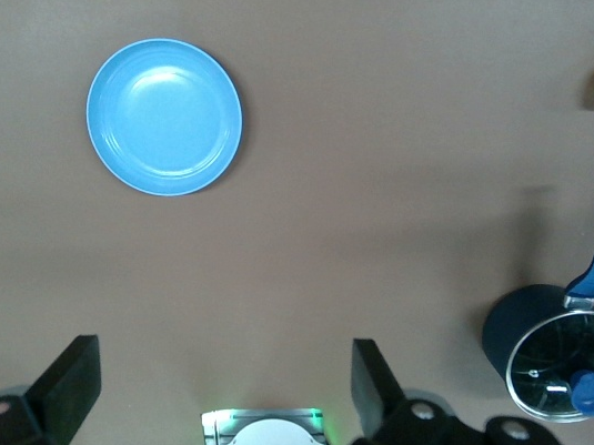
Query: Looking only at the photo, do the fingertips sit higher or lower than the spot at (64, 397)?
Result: higher
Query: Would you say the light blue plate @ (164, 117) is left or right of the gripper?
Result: left
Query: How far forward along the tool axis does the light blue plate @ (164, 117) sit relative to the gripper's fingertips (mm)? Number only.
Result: 417
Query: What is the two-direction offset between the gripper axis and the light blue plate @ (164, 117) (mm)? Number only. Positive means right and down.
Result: -108, -112
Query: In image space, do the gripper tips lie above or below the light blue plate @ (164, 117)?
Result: below
